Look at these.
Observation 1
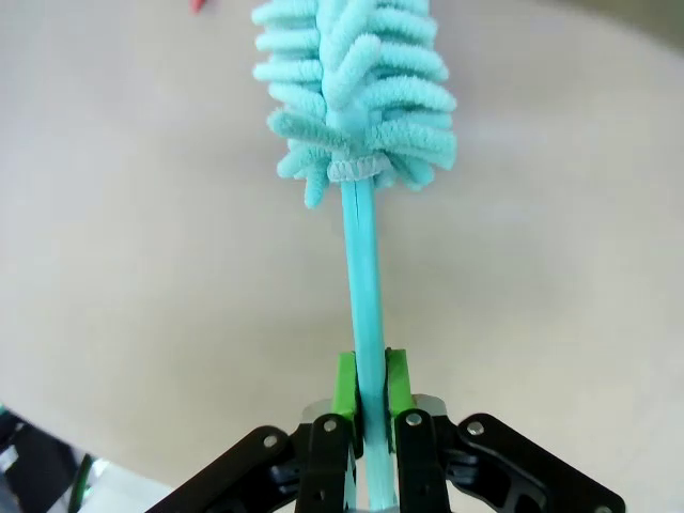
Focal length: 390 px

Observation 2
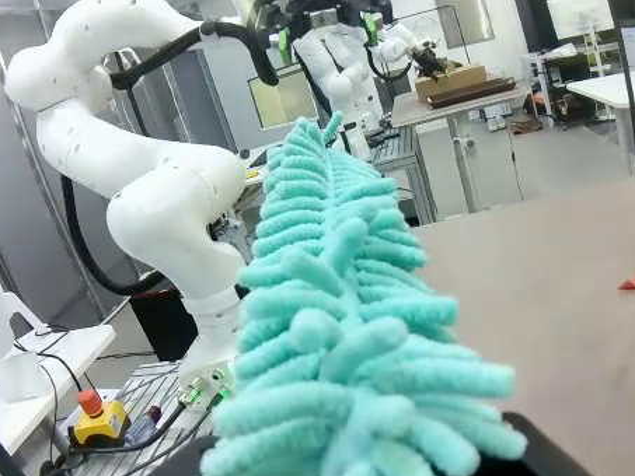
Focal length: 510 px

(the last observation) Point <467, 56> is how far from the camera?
541.3 centimeters
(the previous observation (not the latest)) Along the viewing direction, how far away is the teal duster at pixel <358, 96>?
11.3 centimeters
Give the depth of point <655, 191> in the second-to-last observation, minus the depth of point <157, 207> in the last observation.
-45.4 centimeters
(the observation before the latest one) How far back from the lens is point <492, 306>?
22.1 centimeters
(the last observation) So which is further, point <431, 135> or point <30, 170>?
point <431, 135>
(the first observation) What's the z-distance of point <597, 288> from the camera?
21.0 centimeters
